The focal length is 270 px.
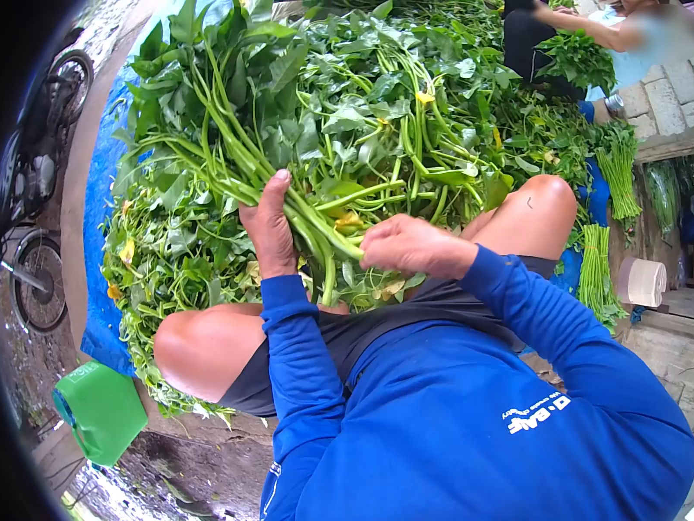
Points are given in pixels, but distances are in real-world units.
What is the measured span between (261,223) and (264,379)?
0.22 m

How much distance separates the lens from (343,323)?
458mm

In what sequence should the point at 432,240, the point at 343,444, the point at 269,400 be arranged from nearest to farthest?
the point at 343,444, the point at 432,240, the point at 269,400

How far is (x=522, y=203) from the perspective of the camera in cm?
38.1

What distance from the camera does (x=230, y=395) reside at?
1.089ft

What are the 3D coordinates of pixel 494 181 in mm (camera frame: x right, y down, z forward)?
(247, -138, 392)

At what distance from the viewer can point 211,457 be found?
1.00 metres

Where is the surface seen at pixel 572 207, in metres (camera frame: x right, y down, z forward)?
(0.391, -0.101, 0.340)

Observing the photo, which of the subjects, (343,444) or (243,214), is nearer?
(343,444)

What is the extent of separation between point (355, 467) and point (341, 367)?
0.21 metres

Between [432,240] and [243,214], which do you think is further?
[243,214]

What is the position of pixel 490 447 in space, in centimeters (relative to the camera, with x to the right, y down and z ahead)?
(10.7, 15.1, 15.1)

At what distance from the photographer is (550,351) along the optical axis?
0.26 meters

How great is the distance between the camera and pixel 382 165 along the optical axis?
544mm

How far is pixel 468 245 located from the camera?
0.30m

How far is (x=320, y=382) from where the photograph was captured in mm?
338

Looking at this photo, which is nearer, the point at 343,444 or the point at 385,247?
the point at 343,444

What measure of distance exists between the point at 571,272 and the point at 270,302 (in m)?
1.05

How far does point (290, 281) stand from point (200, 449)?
1325 mm

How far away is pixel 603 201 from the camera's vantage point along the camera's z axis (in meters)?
0.76

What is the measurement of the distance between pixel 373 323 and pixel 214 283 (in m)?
0.39

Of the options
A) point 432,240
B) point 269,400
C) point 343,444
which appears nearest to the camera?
point 343,444

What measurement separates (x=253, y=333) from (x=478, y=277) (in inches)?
12.93
